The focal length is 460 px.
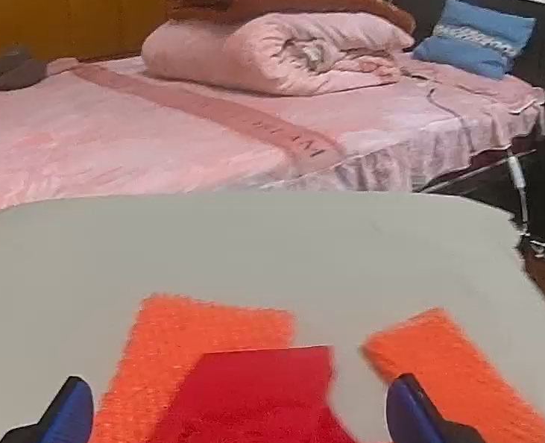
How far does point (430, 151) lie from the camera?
1.106 meters

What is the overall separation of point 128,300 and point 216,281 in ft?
0.229

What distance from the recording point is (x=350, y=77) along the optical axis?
1297 millimetres

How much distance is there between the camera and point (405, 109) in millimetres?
1190

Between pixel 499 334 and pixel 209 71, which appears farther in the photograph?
pixel 209 71

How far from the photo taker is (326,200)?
48.2 cm

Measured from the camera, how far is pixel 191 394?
0.735ft

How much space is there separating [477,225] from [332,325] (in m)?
0.246

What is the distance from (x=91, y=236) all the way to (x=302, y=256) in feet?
0.641

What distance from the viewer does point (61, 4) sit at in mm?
2670

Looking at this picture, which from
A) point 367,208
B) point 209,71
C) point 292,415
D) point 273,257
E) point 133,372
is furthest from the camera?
point 209,71

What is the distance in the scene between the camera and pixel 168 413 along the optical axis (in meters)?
0.214

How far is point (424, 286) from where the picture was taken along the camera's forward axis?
359 mm

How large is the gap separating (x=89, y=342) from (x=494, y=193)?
139.4cm

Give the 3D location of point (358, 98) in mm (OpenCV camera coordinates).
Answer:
(241, -340, 1221)

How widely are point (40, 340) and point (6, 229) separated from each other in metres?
0.191

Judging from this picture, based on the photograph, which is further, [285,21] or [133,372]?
[285,21]

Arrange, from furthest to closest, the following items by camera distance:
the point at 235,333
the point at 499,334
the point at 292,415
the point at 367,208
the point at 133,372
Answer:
the point at 367,208
the point at 499,334
the point at 235,333
the point at 133,372
the point at 292,415

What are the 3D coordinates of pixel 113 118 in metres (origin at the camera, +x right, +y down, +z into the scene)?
(-0.367, -0.247, 1.008)

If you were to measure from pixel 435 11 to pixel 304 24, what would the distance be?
1.100 meters

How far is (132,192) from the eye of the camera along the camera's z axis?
66.0cm

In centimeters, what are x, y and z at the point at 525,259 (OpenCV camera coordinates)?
(84.9, 11.2, 136.3)
